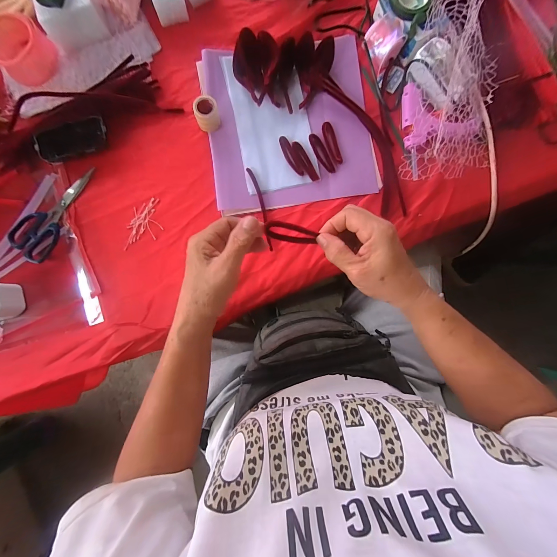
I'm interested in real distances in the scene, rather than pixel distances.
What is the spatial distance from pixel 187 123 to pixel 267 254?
0.258 metres

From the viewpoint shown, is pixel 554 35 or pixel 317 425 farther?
pixel 554 35

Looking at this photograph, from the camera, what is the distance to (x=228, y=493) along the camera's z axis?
0.631 feet

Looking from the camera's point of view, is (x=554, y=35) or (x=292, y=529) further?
(x=554, y=35)

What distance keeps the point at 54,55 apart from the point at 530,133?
78.3 cm

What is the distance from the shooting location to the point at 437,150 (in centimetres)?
39.8

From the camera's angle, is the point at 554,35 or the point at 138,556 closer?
the point at 138,556

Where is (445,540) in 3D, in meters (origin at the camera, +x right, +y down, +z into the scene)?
(0.101, 0.159, 0.158)

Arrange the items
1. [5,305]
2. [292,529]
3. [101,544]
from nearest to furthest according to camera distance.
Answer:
[292,529] < [101,544] < [5,305]

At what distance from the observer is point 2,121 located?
1.452 feet

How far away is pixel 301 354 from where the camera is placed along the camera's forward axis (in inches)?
13.93

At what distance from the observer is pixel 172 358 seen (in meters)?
0.256

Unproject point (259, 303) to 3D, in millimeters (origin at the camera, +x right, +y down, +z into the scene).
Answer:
(-31, 41, 428)

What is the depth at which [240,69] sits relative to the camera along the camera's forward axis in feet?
1.393

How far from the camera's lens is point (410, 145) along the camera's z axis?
15.91 inches

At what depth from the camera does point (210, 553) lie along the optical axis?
0.530ft

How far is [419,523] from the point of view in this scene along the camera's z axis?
0.555 ft

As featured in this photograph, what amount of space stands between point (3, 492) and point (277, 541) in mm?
1148

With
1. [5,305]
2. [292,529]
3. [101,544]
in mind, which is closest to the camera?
[292,529]

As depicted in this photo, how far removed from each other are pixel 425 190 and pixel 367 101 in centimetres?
17.7

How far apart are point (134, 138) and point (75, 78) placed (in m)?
0.152

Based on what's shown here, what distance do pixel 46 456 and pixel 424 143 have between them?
137.7 centimetres

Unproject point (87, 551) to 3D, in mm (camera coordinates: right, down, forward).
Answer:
(-145, 207, 199)
